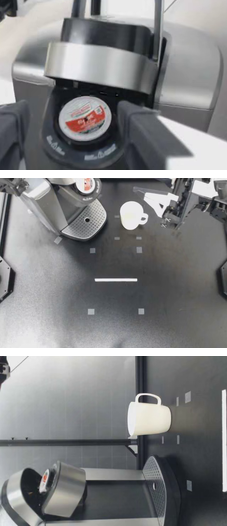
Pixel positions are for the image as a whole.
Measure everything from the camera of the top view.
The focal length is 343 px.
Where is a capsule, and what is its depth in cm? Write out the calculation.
Location: (83, 117)
Endpoints: (58, 118), (111, 118)
Span in pixels = 111 - 58 = 53 px
Real span ~ 4.7 cm
Depth = focal length * real span / span in pixels = 343 * 4.7 / 53 = 30.4 cm
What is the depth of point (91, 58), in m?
0.312
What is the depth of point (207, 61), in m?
0.384
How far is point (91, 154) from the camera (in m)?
0.302
